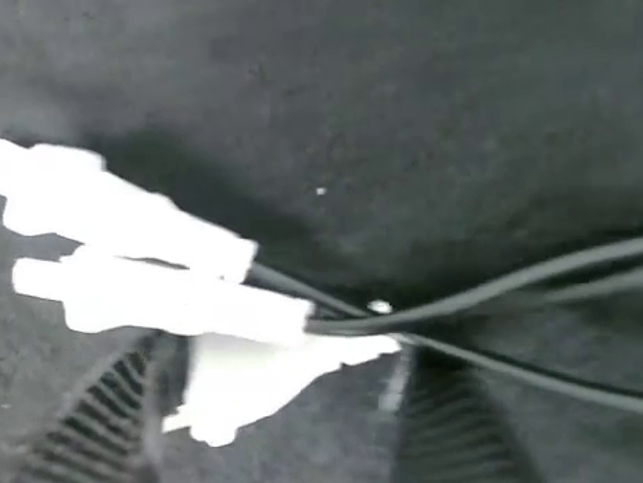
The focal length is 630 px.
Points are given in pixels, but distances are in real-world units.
The Euclidean distance from point (230,193) to point (391,358) measures 0.043 m.
The photo places point (621,113) at a depth of 0.098 m.
For point (391,358) versus point (473,50), closer to the camera is point (473,50).
Along the camera's viewing axis, point (370,60) is 0.099 m out.
From the lens, point (230,193) is about 0.109 m away.
The distance of point (261,425) from point (473,50) is about 0.080 m.
From the viewpoint of this photo, point (417,282) is 0.112 m away.
Point (261,425) has a depth from the camera of 0.126 m.
